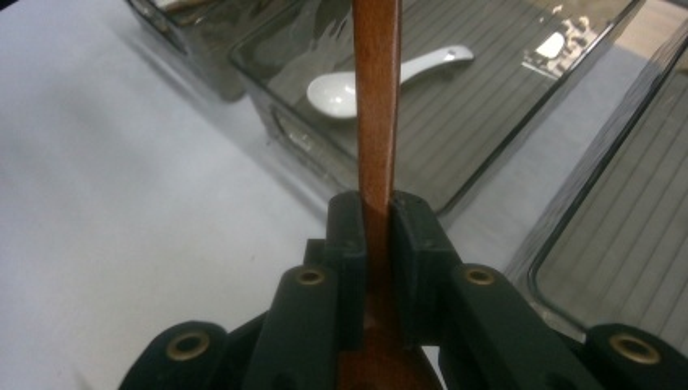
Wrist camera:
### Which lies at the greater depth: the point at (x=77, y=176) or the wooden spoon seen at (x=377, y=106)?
point at (x=77, y=176)

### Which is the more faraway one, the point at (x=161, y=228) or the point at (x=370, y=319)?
point at (x=161, y=228)

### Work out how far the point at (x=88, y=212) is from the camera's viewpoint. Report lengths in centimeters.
25.6

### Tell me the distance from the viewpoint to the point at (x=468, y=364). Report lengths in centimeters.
6.1

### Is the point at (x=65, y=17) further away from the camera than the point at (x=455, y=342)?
Yes

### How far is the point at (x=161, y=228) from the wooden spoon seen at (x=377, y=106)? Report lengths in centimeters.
21.3

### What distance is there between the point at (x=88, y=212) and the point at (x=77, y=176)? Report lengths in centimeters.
3.5

